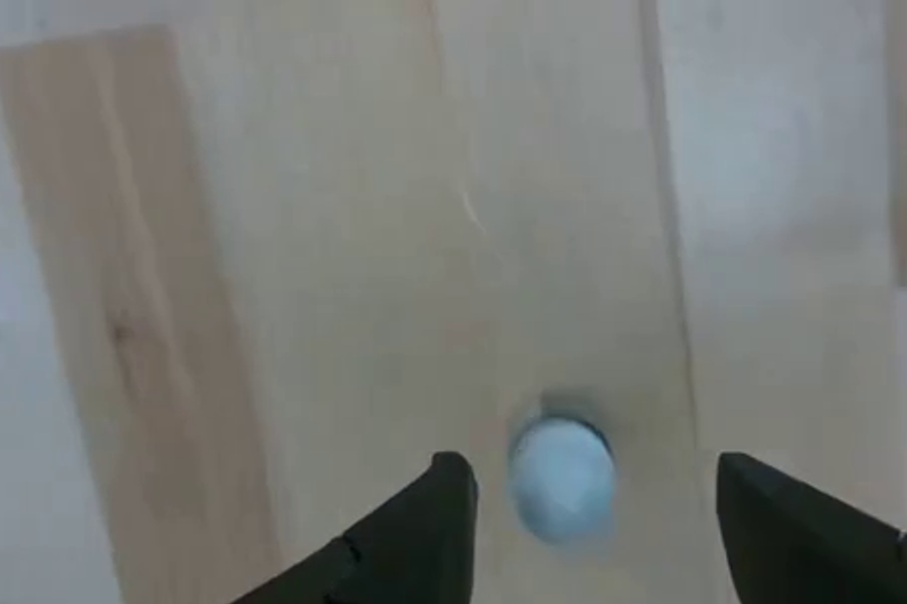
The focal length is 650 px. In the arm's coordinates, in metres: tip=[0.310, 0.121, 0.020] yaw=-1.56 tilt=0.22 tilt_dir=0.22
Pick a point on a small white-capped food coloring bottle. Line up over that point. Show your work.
Small white-capped food coloring bottle: pixel (560, 478)
Spot straight below the gripper: (597, 474)
Offset right in the image ≈ -0.007 m
Offset up in the image ≈ 0.000 m
Image right, in the arm's axes = (cos(yaw), sin(yaw)) = (cos(-1.56), sin(-1.56)) = (0.011, -1.000)
Image up, in the arm's axes = (-sin(yaw), cos(yaw)) = (1.000, 0.011)
Move = offset right · image right + offset up · image up = -0.007 · (0.011, -1.000) + 0.000 · (1.000, 0.011) = (0.000, 0.007) m
Target = tip + move = (0.310, 0.121) + (0.000, 0.007) = (0.310, 0.128) m
Length of the move = √(0.000² + 0.007²) = 0.007 m
Lined up already (within 0.02 m)? 0.007 < 0.02, so yes
